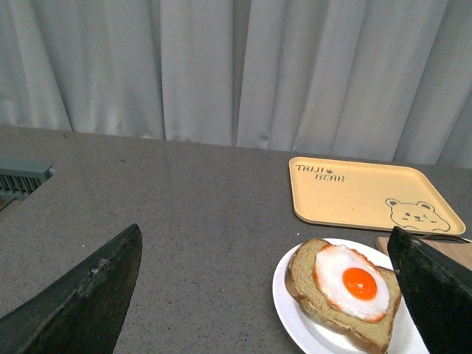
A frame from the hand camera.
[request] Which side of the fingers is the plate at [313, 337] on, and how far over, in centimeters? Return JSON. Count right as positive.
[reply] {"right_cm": 7.9}
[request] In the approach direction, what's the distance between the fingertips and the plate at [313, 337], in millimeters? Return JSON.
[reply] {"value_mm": 119}
